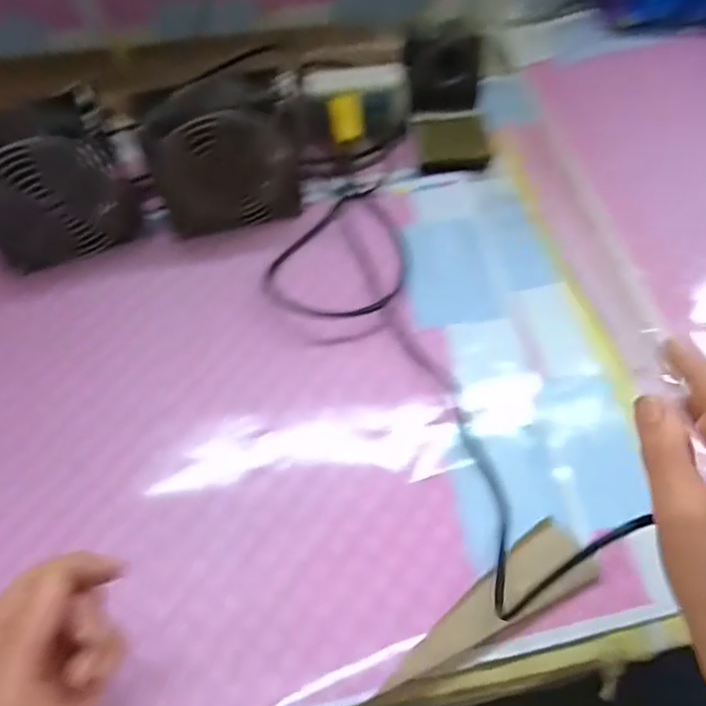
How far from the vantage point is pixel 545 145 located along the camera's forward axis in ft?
1.825

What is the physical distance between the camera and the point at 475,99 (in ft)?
1.789

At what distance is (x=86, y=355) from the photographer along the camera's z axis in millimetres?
440

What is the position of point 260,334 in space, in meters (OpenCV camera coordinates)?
(-0.073, -0.014, 0.445)

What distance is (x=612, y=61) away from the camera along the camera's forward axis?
25.26 inches

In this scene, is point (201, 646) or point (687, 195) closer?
point (201, 646)

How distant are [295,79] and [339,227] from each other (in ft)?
0.483

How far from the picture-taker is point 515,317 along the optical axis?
1.479ft

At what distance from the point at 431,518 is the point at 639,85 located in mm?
557

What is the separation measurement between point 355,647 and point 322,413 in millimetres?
151

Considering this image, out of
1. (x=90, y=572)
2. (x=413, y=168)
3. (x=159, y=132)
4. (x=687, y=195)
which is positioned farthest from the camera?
(x=687, y=195)

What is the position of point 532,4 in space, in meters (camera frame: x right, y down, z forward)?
(0.202, -0.392, 0.638)

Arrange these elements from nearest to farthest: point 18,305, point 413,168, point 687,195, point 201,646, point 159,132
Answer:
point 201,646 → point 159,132 → point 18,305 → point 413,168 → point 687,195

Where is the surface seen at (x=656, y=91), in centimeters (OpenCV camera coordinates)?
(33.9, -29.1, 63.3)

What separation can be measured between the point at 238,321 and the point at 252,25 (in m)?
0.346

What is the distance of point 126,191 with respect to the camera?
48.5cm

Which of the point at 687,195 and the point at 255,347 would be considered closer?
the point at 255,347

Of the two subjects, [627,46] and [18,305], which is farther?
[627,46]

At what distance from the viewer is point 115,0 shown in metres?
0.560

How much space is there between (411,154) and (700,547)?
418mm

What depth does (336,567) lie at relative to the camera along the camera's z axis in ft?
1.164

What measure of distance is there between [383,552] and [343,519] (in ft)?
0.108

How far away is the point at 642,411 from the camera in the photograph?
10.53 inches
